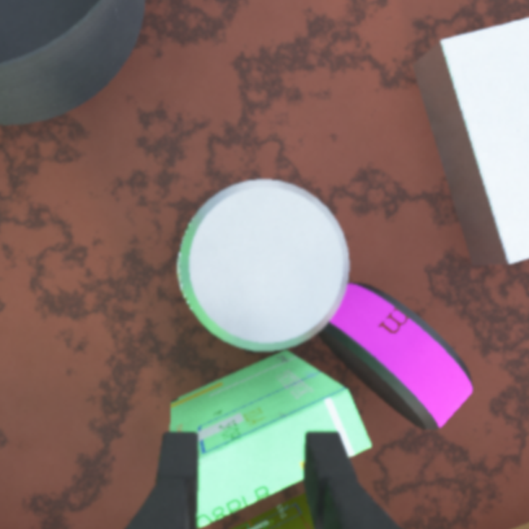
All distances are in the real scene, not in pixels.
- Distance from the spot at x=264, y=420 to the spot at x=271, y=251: 70mm
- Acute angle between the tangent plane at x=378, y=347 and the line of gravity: 61 deg
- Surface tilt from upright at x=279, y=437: 90 deg
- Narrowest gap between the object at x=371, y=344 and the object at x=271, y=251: 12mm
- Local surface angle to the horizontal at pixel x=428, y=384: 11 deg
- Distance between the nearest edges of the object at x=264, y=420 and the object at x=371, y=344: 19mm
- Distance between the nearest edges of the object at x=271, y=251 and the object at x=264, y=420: 22mm
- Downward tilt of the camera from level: 80 deg
